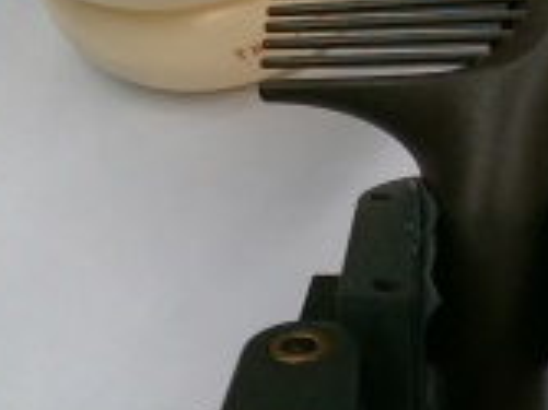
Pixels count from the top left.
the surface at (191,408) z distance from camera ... 179 mm
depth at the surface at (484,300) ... 89 mm
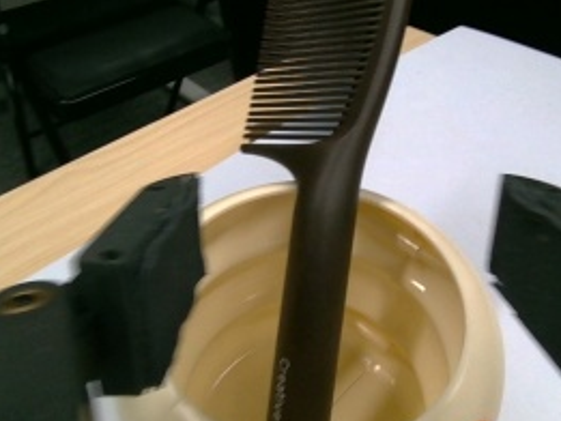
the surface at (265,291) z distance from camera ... 183 mm
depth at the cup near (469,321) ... 111 mm
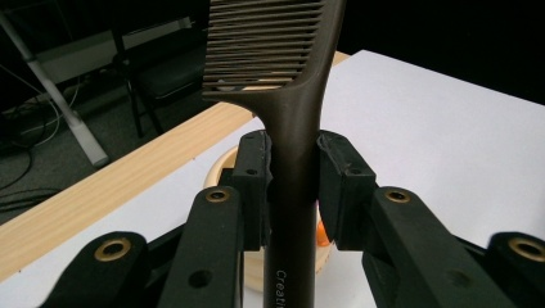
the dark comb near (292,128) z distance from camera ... 96 mm
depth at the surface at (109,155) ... 1339 mm
